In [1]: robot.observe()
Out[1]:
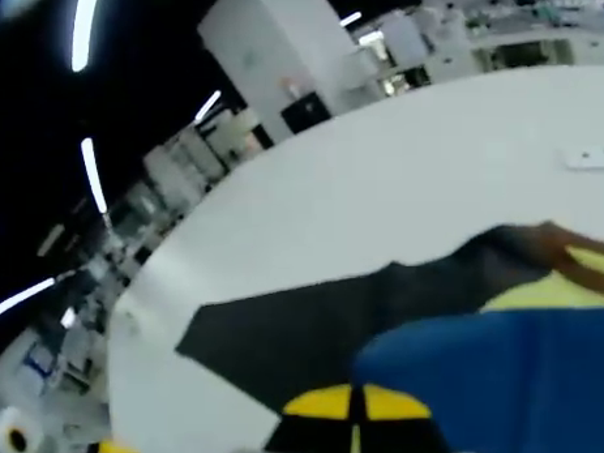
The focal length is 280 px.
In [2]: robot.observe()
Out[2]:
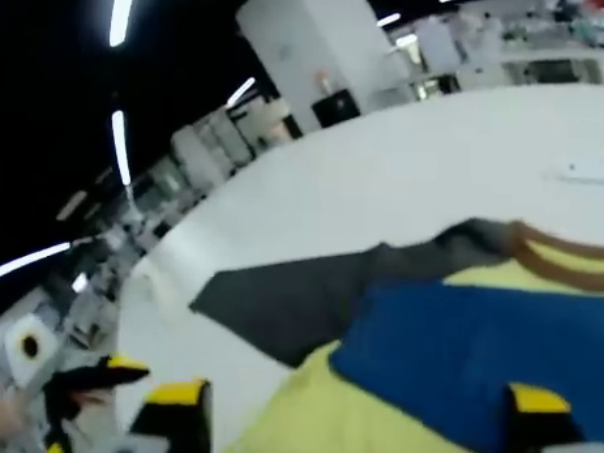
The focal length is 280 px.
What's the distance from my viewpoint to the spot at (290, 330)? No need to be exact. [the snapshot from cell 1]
Roughly 24 cm.
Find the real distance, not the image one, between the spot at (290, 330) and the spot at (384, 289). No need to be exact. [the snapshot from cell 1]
10 cm or so.
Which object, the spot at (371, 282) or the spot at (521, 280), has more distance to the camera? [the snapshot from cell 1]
The spot at (371, 282) sits farther back.
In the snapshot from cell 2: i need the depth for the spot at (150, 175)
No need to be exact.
The camera is 482 cm from the spot at (150, 175).
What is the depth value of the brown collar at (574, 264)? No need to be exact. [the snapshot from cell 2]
It's roughly 12 cm from the lens.
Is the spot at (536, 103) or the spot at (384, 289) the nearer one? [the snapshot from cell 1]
The spot at (384, 289) is the nearer one.
